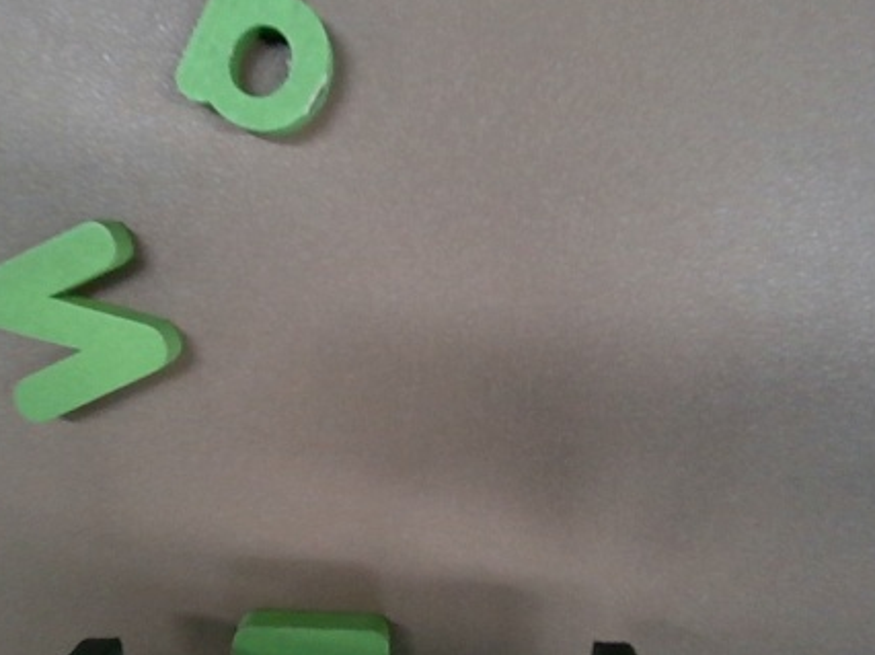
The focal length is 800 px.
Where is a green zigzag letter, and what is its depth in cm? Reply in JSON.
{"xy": [19, 296], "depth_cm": 14.6}
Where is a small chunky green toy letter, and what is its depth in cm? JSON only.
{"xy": [247, 7], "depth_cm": 13.6}
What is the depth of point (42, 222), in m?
0.152
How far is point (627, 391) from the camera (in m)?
0.155
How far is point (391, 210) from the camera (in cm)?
15.0
